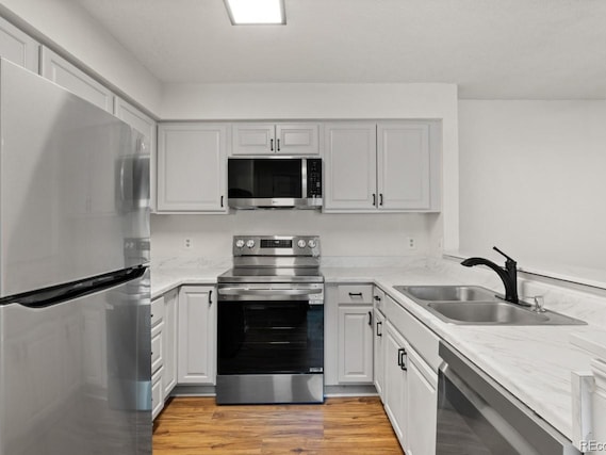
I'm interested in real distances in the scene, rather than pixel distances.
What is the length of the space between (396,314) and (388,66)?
172cm

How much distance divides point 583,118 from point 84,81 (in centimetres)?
393

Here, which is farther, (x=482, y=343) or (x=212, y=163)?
(x=212, y=163)

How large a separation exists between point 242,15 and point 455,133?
6.16 feet

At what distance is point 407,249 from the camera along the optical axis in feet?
10.9

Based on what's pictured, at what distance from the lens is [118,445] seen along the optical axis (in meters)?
1.14

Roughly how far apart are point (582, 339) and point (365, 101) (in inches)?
106

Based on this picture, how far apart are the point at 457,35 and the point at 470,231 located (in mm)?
1762

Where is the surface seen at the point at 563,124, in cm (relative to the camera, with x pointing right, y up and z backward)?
(235, 93, -342)

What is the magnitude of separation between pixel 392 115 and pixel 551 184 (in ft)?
5.48

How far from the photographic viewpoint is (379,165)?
303cm

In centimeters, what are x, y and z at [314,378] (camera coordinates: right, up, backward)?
(8, -105, -265)

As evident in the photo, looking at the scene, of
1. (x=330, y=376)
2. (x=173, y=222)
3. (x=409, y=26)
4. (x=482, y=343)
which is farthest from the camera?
(x=173, y=222)

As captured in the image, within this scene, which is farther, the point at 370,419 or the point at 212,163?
the point at 212,163

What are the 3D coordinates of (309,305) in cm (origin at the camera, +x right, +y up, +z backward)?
(5, -54, -265)

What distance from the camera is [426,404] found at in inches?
60.4

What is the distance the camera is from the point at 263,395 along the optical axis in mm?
2630

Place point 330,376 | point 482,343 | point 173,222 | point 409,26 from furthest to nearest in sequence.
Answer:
point 173,222, point 330,376, point 409,26, point 482,343

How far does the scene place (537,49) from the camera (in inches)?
95.8

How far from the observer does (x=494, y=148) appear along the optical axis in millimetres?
3426

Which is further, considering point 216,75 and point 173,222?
point 173,222

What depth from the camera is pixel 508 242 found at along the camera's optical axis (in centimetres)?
341

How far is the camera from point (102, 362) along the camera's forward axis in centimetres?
107
